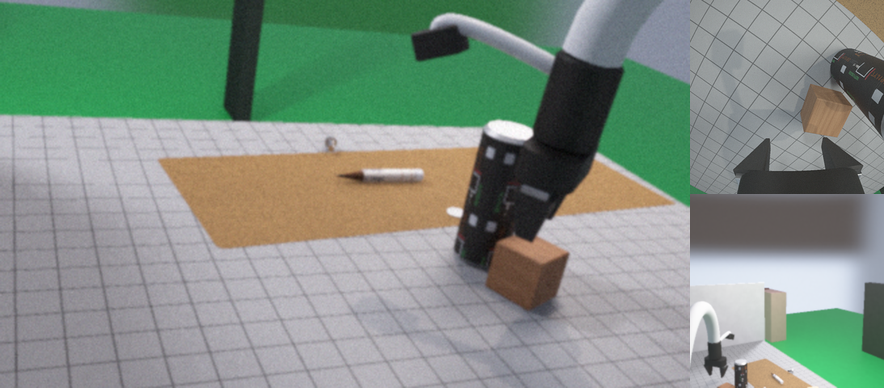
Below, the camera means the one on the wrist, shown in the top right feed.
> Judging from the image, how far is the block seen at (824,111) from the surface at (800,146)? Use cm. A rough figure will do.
11 centimetres
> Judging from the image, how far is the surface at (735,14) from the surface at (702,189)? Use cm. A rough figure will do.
42 centimetres
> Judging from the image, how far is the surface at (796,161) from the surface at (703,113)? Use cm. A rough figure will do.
19 centimetres
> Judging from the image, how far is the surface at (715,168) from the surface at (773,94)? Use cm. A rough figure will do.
22 centimetres
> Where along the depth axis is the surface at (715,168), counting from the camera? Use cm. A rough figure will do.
29 centimetres
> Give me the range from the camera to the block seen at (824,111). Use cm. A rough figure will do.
18 centimetres
